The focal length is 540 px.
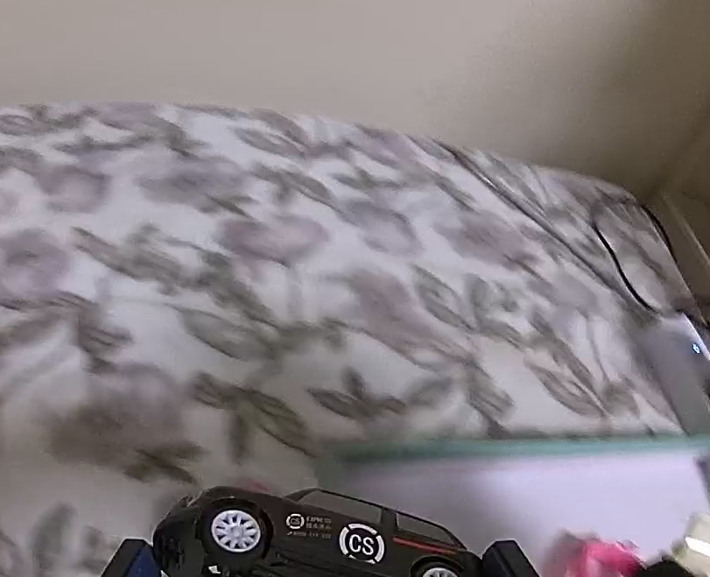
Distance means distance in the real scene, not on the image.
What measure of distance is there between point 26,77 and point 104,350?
11.55 inches

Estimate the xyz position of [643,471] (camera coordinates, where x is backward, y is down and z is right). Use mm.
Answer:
(-294, 106, 188)

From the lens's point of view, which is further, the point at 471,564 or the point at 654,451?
the point at 654,451

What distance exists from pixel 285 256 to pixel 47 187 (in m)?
0.175

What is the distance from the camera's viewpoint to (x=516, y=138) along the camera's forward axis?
1.737 ft

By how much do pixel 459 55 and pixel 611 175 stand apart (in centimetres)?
25.3

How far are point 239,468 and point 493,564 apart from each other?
0.533 ft

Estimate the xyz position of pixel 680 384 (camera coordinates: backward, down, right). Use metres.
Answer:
(-0.343, 0.058, 0.243)

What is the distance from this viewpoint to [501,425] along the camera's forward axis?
28.9 centimetres

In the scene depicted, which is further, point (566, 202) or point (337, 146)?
point (566, 202)

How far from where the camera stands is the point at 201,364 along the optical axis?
264 millimetres

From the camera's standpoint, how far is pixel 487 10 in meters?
0.428

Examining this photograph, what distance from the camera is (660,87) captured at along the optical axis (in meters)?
0.499

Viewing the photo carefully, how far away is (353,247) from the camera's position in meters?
0.351

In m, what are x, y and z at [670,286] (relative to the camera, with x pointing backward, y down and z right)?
(-0.455, -0.017, 0.302)

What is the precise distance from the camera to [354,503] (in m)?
0.107

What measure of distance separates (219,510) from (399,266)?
0.268 metres

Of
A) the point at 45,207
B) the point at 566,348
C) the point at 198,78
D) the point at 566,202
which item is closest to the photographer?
the point at 45,207

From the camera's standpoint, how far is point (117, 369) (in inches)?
9.80

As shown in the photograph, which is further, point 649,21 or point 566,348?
point 649,21

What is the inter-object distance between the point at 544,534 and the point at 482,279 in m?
0.176

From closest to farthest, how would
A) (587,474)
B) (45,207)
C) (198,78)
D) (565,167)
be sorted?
(587,474) → (45,207) → (198,78) → (565,167)

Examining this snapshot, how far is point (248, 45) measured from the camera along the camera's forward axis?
0.413 metres
